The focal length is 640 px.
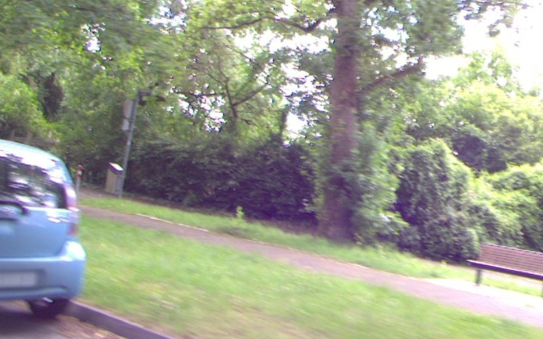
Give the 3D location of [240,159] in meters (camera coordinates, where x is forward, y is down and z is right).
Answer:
(24.59, -0.33, -1.08)

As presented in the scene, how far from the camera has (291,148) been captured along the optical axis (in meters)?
23.9

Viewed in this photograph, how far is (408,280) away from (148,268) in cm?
495

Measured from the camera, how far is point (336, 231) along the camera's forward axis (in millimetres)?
15683

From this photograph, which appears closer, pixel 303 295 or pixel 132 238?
pixel 303 295

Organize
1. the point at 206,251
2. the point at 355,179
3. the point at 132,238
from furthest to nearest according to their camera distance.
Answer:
the point at 355,179 > the point at 132,238 > the point at 206,251

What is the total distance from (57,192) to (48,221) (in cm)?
34

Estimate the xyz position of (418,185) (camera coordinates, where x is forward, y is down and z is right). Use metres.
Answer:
(21.45, 0.52, 4.99)

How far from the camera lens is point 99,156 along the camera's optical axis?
26554mm

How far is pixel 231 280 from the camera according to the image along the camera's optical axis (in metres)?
7.67

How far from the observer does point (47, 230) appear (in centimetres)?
581

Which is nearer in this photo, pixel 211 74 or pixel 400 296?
pixel 400 296

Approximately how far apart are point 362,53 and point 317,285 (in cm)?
959

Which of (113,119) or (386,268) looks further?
(113,119)

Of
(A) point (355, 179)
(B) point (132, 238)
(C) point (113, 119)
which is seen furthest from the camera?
(C) point (113, 119)

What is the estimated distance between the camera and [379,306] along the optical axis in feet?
25.5

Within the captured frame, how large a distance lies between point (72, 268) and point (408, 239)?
52.4ft

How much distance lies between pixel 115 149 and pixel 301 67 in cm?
855

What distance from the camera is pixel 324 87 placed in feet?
71.1

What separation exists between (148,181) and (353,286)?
18429 millimetres

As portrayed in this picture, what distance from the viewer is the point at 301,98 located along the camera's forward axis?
2091 centimetres

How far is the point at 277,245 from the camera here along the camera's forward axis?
13857 millimetres

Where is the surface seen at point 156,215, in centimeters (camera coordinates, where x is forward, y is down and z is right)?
(1700, 113, -277)
